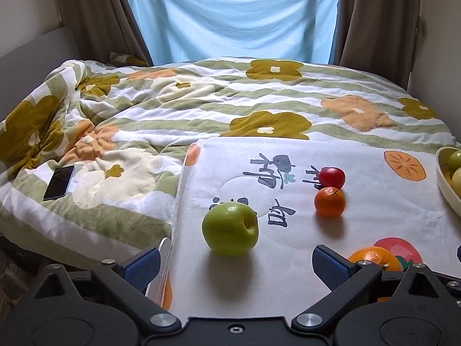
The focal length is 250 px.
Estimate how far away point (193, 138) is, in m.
0.707
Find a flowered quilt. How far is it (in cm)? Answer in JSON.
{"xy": [240, 101], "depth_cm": 87.1}
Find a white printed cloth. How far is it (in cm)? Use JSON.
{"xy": [373, 201], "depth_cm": 28.9}
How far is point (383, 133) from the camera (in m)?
0.730
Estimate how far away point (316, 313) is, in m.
0.064
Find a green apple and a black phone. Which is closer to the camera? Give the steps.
Green apple: pixel (230, 229), depth ≈ 21.3 cm
Black phone: pixel (59, 182), depth ≈ 57.9 cm
Compare the depths: 21.3 < 57.9
Closer to the camera: green apple
